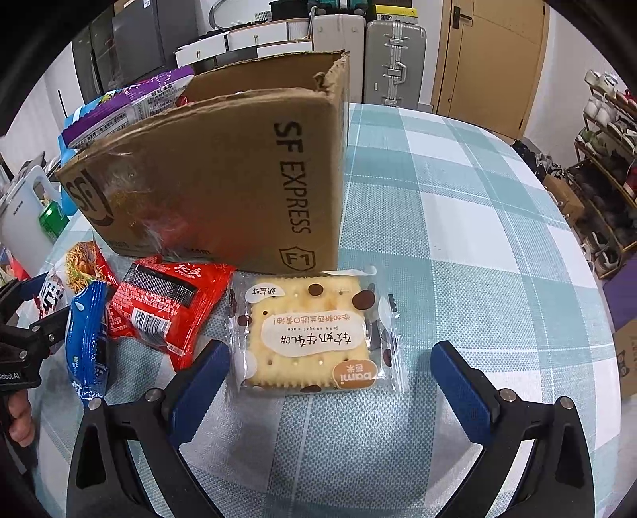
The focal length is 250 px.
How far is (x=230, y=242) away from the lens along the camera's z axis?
0.123 m

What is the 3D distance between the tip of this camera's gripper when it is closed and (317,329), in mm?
21

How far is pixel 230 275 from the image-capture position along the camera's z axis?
0.135m

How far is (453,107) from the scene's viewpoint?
1.698 meters

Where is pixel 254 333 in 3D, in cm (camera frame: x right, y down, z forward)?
(-3.6, 2.8, 11.0)

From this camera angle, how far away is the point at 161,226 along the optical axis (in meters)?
0.119

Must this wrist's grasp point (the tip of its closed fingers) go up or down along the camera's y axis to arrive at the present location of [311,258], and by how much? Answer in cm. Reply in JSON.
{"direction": "up", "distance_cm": 4.5}

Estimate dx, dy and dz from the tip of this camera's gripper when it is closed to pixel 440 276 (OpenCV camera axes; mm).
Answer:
(70, -36, 18)

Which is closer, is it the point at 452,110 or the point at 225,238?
the point at 225,238

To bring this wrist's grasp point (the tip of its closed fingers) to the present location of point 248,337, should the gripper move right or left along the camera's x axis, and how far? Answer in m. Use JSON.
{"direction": "left", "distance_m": 0.040}

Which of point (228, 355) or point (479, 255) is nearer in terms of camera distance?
point (228, 355)

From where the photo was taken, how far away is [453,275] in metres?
0.148

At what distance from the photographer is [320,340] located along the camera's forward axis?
110mm

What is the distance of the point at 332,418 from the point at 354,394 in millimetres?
16

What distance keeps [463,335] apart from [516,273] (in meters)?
0.079

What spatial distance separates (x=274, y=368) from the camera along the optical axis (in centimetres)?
10.2

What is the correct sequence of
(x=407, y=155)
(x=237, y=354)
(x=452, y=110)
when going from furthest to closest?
(x=452, y=110), (x=407, y=155), (x=237, y=354)

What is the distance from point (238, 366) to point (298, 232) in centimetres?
6.9

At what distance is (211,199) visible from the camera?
99 mm

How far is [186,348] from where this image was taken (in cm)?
10.5

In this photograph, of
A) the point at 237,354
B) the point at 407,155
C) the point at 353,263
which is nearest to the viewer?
the point at 237,354

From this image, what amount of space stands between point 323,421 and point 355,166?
0.700 feet

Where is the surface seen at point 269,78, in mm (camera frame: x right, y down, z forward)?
(-55, -180, 164)

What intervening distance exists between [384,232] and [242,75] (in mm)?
199

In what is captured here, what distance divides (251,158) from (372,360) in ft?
0.320

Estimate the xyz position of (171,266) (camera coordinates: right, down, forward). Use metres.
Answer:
(-0.092, -0.005, 0.121)

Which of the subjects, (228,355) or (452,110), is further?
(452,110)
